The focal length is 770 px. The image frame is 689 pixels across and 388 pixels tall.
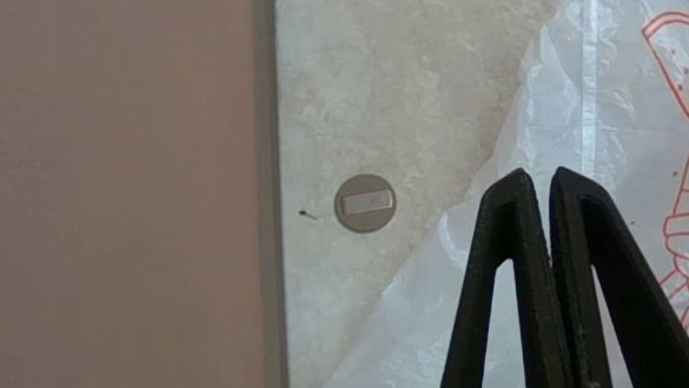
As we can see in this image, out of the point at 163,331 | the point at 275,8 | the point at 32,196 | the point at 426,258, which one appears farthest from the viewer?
the point at 275,8

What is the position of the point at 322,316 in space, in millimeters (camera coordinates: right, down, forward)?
(-18, 109, 698)

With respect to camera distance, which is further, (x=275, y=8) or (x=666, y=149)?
(x=275, y=8)

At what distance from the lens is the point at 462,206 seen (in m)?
0.63

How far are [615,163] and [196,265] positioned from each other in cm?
31.3

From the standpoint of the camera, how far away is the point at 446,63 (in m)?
0.78

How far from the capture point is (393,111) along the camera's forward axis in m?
0.77

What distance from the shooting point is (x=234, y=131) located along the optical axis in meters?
0.64

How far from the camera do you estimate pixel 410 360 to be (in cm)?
58.9

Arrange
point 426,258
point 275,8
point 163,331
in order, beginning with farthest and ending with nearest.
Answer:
point 275,8
point 426,258
point 163,331

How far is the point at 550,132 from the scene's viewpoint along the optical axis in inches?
22.60

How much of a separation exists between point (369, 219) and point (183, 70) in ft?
0.81

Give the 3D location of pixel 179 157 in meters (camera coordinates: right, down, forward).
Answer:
(-0.102, -0.023, 0.518)

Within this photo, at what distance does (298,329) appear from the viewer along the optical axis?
2.290ft

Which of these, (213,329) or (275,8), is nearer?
(213,329)

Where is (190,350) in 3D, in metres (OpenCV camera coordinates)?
(-0.093, 0.097, 0.494)

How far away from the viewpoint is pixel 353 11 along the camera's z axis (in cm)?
82.7

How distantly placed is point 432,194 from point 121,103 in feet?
1.14

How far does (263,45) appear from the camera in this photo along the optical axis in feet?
2.44

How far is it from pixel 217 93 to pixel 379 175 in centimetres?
19.7

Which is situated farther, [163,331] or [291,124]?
[291,124]

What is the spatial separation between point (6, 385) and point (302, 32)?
0.56 m

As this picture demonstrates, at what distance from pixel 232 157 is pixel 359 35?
0.837ft
